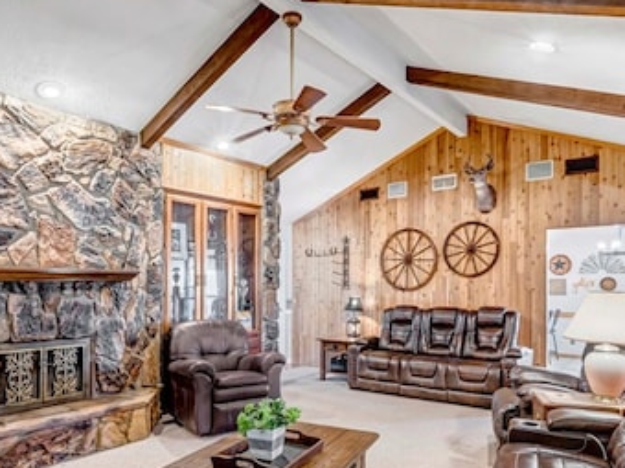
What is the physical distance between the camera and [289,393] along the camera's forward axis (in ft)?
21.1

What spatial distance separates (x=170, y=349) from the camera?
5.42 meters

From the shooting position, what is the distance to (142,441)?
4535mm

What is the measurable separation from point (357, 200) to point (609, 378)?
214 inches

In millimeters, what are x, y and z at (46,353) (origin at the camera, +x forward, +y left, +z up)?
(4423, 2275, -1030)

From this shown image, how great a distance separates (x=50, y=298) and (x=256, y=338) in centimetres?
276

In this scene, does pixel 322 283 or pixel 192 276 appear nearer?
pixel 192 276

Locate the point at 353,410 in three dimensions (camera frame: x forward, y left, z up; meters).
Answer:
(5.65, -0.45, -1.94)

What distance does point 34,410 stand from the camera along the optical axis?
13.8ft

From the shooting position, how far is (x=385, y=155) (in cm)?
776

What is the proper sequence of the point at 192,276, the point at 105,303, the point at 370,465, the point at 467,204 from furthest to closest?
the point at 467,204, the point at 192,276, the point at 105,303, the point at 370,465

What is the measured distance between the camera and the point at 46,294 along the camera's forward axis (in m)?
4.50

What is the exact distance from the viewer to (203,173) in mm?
6227

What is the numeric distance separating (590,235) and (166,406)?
208 inches

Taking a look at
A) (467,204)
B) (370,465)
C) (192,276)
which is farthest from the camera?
(467,204)

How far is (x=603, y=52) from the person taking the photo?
3942mm

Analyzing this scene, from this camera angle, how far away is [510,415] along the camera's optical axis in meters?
3.74

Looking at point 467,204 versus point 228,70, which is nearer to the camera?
point 228,70

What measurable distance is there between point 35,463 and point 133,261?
205 centimetres

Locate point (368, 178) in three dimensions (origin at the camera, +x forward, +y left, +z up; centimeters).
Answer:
(826, -85, 81)

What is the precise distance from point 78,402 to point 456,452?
3247 mm

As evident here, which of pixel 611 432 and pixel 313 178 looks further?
pixel 313 178

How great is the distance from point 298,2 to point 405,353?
4.41 meters
